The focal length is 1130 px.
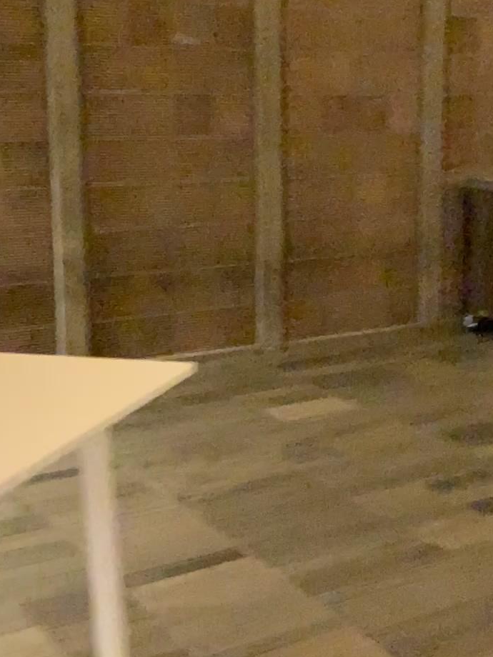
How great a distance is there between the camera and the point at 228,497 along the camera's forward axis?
4.49 m

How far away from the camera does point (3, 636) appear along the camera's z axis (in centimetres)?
335

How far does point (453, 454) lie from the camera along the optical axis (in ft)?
16.1

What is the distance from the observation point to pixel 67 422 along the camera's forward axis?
1.39 meters

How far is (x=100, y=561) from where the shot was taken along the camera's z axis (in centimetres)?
163

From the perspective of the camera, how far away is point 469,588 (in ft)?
11.9

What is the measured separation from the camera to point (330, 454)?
4.97 meters
